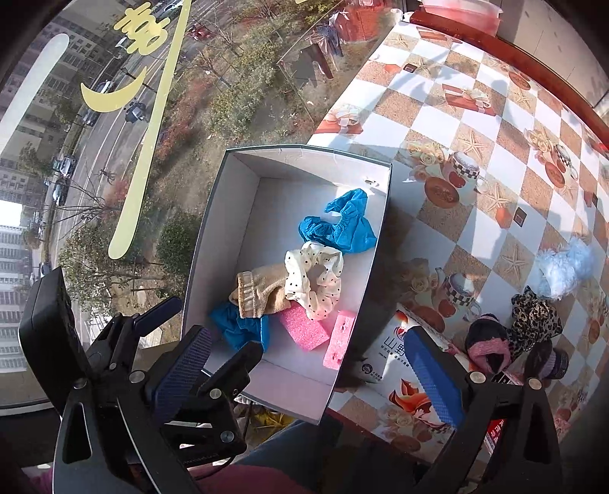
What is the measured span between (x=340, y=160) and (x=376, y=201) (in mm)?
86

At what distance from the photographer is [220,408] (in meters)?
0.103

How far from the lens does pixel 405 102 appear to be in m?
0.290

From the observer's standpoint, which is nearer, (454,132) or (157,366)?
(157,366)

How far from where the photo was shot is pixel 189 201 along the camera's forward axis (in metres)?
1.421

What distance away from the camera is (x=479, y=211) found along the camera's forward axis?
255 millimetres

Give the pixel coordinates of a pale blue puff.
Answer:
(567, 272)

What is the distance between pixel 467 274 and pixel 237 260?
1.112 feet

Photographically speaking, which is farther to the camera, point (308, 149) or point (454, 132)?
point (454, 132)

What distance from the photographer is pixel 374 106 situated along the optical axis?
305mm

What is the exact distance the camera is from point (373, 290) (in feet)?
0.982

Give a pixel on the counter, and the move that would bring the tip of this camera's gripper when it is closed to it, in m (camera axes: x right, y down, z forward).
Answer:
(495,213), offset (0.263, -0.102, 0.117)

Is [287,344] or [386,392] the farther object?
[287,344]

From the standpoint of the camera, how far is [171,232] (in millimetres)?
1478

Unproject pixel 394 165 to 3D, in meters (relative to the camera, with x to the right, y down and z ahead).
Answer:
(0.123, -0.134, 0.297)

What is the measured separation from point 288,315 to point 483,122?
0.432 m

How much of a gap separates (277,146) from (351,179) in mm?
102

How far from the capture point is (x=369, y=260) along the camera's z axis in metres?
0.299

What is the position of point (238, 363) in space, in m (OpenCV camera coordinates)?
(-0.042, 0.063, 0.129)
